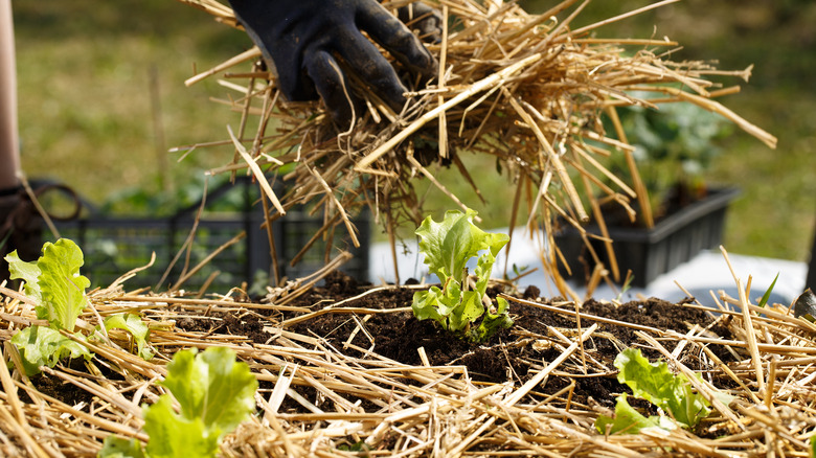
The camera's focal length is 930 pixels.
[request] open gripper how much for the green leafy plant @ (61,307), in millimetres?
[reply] Around 109 mm, I'd say.
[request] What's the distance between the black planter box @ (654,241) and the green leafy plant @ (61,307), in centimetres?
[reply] Just about 110.6 cm.
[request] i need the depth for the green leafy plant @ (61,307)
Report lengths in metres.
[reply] The green leafy plant @ (61,307) sits about 0.784 m away.
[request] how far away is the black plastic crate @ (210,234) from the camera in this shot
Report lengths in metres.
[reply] Somewhere near 1.509 m.
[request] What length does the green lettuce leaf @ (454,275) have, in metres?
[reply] It comes to about 0.113 m.
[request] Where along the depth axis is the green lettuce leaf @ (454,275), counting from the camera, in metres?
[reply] That's 0.842 m.
